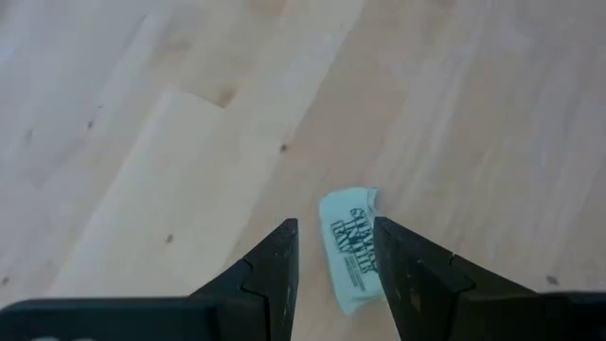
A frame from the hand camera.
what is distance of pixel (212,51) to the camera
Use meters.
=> About 0.193 m
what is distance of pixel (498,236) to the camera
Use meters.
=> About 0.141 m
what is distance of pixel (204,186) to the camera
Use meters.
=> About 0.175 m
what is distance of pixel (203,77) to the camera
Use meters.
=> About 0.191 m
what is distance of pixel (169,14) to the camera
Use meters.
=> About 0.207 m
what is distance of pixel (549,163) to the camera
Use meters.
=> About 0.143 m
